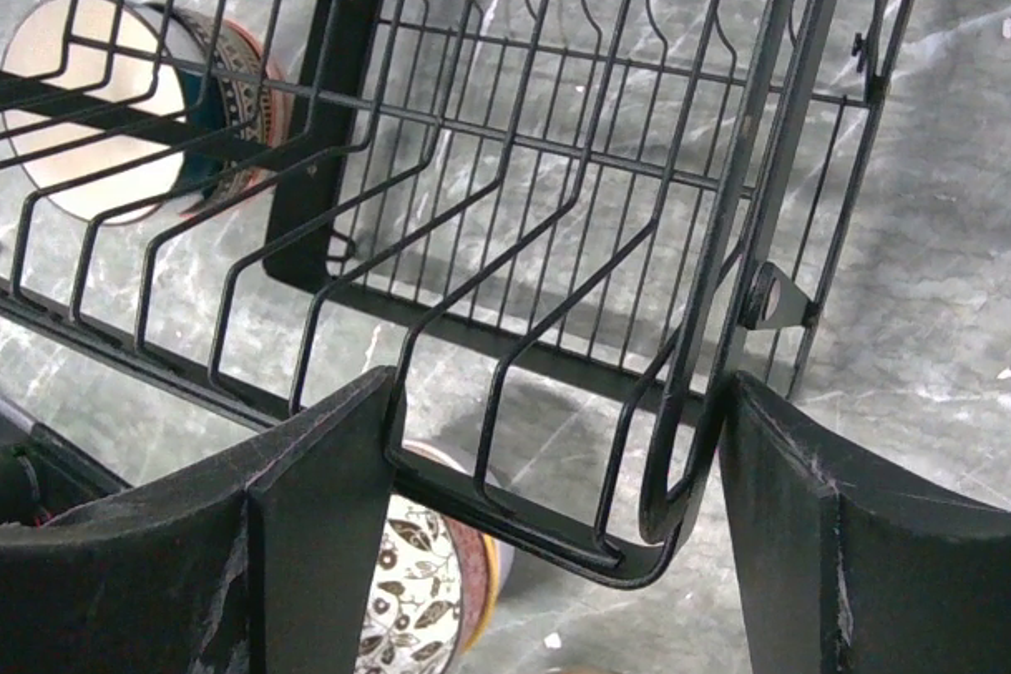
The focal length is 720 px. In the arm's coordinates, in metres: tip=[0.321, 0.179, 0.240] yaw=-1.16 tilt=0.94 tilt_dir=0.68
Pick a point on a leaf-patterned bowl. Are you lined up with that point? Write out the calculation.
Leaf-patterned bowl: pixel (409, 643)
Going straight down, the gripper lands at: (741, 338)
Offset right in the picture ≈ -0.159 m
Offset up in the picture ≈ -0.154 m
Picture right, in the arm's axes = (cos(yaw), sin(yaw)) = (cos(-1.16), sin(-1.16)) = (0.399, -0.917)
Picture up, in the arm's axes = (-sin(yaw), cos(yaw)) = (0.917, 0.399)
Move = offset right * picture right + offset up * picture up = -0.159 * (0.399, -0.917) + (-0.154) * (0.917, 0.399) = (-0.205, 0.084) m
Target = tip + move = (0.321, 0.179) + (-0.205, 0.084) = (0.116, 0.263) m
Length of the move = sqrt((-0.205)^2 + 0.084^2) = 0.222 m
Lined up (within 0.02 m)? 0.222 >= 0.02, so no
